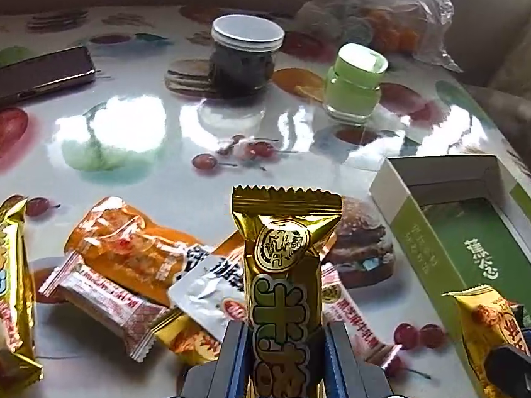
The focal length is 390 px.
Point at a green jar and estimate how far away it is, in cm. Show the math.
Pixel: (357, 83)
Endpoints: (326, 77), (380, 91)
Span in the image = √((380 - 326)² + (91 - 77)²) = 56 px
True span ≈ 5.3 cm
Depth = focal length · true span / span in the image = 390 · 5.3 / 56 = 36.9 cm
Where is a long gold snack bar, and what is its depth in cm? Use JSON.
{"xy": [285, 291], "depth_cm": 11.4}
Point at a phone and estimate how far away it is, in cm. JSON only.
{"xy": [21, 83], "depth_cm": 29.8}
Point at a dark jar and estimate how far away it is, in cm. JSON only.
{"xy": [244, 61], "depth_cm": 34.2}
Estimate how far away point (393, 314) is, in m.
0.25
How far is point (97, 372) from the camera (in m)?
0.18
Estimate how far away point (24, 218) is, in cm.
22.7
